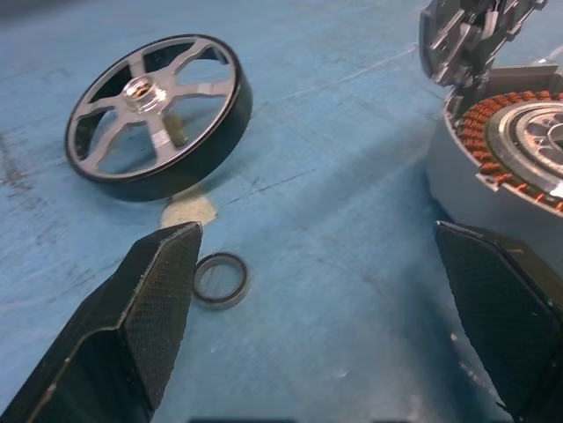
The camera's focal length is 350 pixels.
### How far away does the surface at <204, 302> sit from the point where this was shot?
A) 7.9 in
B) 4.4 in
B

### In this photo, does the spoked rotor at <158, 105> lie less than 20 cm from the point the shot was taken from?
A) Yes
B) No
A

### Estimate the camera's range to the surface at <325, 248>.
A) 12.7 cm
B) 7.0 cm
A

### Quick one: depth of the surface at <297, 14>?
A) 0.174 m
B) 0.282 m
B

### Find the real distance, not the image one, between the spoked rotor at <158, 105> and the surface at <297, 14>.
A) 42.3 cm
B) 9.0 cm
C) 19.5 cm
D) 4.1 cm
C

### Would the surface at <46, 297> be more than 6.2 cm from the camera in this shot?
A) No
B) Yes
B

